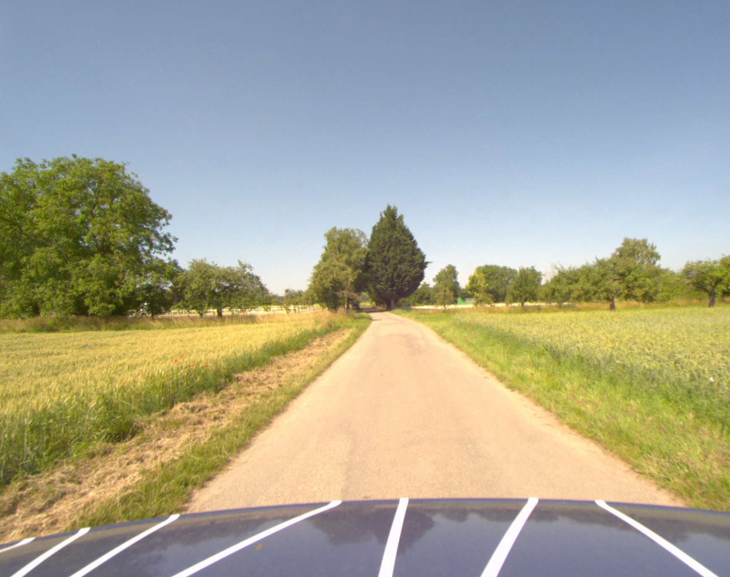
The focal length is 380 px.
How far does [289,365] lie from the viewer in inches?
422

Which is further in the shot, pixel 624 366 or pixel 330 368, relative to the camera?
pixel 330 368

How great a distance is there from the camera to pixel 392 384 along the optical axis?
7.86 meters

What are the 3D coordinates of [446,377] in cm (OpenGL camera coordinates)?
(188, -201, -841)

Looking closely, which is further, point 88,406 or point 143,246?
point 143,246

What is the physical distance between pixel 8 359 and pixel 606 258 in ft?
127

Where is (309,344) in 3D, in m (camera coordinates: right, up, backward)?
(-2.01, -2.13, -14.60)

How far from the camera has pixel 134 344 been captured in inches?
618

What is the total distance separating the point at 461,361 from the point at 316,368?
4.04m

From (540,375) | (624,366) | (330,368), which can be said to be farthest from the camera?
(330,368)

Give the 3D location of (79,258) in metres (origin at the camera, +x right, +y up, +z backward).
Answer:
(-22.45, 2.31, -33.28)

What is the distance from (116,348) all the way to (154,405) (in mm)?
11070

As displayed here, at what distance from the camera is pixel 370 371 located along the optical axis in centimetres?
969

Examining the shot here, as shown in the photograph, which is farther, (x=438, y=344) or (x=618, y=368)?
(x=438, y=344)

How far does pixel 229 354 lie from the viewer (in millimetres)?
9778

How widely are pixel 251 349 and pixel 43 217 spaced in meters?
30.6

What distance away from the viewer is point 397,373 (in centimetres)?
913

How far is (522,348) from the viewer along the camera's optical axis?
10.0 m

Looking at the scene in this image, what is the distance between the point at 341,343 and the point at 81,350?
9084 mm

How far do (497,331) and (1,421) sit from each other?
1226cm

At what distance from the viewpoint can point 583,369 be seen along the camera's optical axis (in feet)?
23.2

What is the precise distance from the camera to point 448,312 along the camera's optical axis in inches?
1727

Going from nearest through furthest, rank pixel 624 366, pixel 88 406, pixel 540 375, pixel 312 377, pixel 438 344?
1. pixel 88 406
2. pixel 624 366
3. pixel 540 375
4. pixel 312 377
5. pixel 438 344
